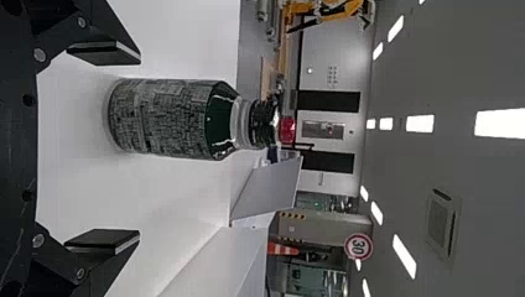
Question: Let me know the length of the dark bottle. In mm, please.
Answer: 135 mm

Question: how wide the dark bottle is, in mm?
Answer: 60 mm

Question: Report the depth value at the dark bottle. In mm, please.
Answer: 198 mm

